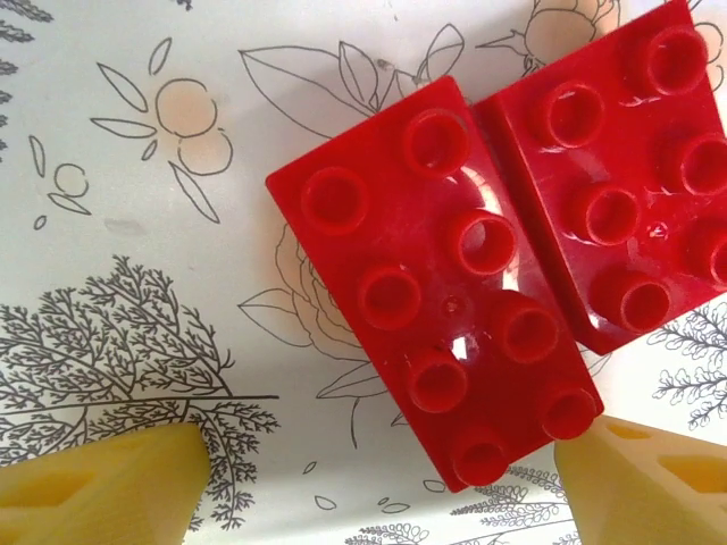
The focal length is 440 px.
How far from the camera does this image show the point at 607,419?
8.4cm

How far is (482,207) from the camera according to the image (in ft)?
0.22

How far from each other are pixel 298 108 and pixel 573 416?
0.07 m

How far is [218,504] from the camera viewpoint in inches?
3.76

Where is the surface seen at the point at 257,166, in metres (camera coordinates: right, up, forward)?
(-0.020, 0.020, 0.082)

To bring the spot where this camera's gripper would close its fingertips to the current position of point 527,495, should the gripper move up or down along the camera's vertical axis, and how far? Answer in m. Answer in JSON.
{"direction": "down", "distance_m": 0.018}

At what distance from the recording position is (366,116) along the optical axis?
0.08 meters

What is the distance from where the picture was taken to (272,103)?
7.9cm

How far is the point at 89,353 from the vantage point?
0.09 metres

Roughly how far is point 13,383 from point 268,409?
0.05 m

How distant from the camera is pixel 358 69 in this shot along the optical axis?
0.08m

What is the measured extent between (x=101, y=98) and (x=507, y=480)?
11.4 cm

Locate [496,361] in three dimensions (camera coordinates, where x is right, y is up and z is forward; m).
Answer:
(0.021, -0.014, 0.071)

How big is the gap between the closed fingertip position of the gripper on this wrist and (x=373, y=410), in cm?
0.5

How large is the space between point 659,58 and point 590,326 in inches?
1.65

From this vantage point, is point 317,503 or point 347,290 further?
point 317,503

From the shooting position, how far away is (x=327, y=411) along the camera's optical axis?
9.3cm

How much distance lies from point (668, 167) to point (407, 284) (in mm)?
44

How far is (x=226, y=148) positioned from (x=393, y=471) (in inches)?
2.98

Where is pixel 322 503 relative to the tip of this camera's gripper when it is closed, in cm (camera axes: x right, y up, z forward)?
(-1.2, -1.7, 0.4)

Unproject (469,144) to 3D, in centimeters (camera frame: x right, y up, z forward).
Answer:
(1.5, 1.8, 6.3)

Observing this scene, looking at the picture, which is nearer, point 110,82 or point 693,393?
point 110,82

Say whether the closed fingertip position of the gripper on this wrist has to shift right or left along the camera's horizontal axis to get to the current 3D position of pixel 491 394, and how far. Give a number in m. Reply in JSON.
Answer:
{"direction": "right", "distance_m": 0.018}

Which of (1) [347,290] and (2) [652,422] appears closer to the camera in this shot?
(1) [347,290]

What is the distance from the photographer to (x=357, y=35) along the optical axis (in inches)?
3.08
